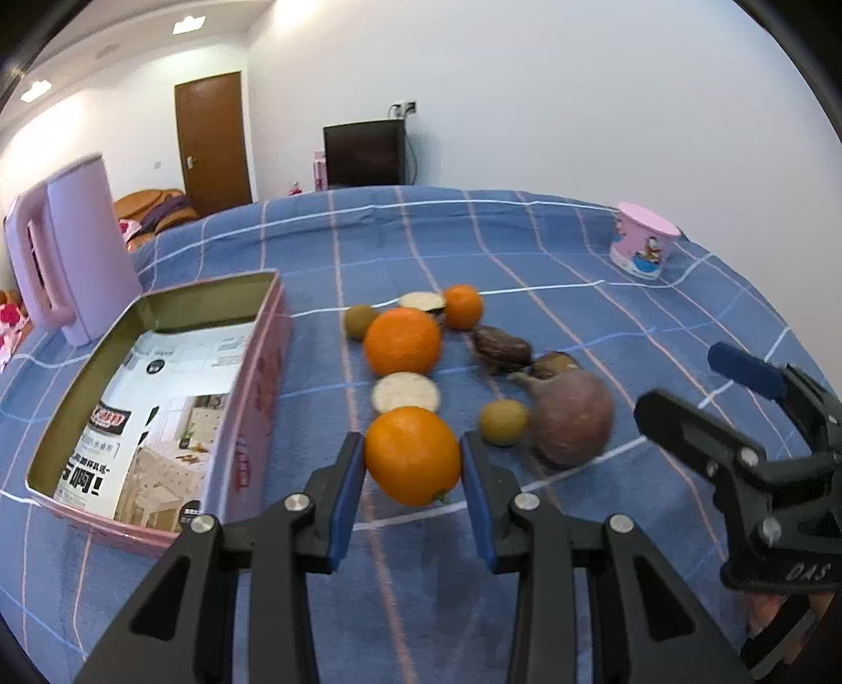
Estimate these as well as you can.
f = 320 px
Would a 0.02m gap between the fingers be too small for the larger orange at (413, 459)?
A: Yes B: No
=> A: Yes
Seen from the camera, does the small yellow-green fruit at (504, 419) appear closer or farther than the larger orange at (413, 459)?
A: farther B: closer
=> A: farther
